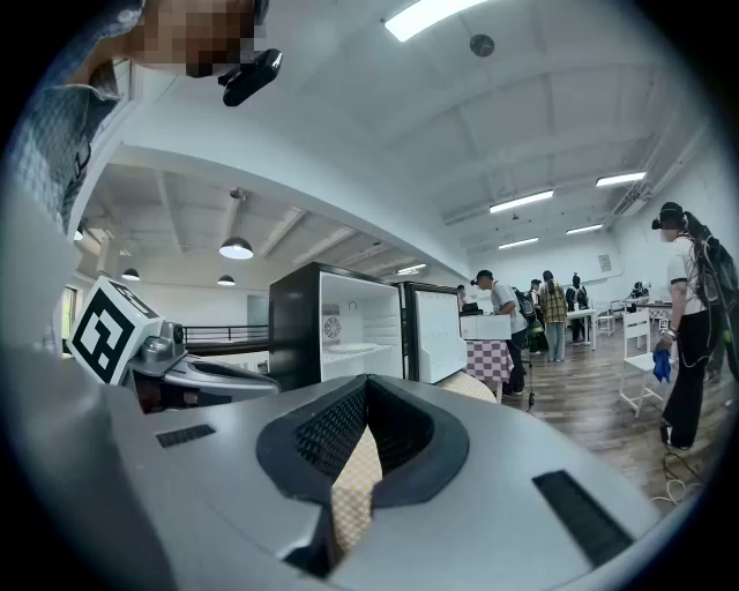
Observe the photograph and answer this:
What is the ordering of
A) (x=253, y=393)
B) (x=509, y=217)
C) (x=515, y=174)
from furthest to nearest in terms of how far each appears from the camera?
(x=509, y=217) > (x=515, y=174) > (x=253, y=393)

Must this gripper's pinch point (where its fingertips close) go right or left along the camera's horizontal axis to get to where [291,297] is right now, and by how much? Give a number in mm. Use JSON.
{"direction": "left", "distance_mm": 225}

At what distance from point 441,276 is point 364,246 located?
2.766 meters

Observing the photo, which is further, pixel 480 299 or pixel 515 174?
pixel 480 299

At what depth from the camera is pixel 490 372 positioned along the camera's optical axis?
1441 millimetres

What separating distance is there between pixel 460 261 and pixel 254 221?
545.8cm

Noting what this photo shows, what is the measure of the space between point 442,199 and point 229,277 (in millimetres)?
6118

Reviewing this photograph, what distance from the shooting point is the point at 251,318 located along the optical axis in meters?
4.912

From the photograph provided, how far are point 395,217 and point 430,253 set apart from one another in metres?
1.110

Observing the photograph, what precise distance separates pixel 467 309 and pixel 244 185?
3.784m

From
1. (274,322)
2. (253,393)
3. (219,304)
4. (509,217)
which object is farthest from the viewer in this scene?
(219,304)

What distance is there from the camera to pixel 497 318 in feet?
4.844

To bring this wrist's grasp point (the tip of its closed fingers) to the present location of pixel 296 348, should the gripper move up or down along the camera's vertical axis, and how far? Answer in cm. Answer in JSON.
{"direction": "down", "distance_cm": 10.6}

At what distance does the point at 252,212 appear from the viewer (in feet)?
10.606

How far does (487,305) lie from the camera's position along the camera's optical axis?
16.005 feet

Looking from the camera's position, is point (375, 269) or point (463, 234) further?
point (375, 269)

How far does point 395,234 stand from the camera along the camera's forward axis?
7.473 feet

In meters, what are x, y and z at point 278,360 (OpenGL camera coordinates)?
(-0.309, -0.237, -0.529)

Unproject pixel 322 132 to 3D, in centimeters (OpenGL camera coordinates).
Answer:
(-54.7, 183.5, -156.5)

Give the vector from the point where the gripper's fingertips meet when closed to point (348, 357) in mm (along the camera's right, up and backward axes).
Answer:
(-62, -155, -417)

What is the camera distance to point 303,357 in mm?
422

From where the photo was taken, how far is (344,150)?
181.2cm

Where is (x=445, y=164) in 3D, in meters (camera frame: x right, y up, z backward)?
(1.318, 2.225, -2.537)

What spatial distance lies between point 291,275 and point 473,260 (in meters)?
6.237

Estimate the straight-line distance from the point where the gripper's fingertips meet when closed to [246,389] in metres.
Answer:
0.103

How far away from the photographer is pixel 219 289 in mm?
4303

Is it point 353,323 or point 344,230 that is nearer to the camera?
point 353,323
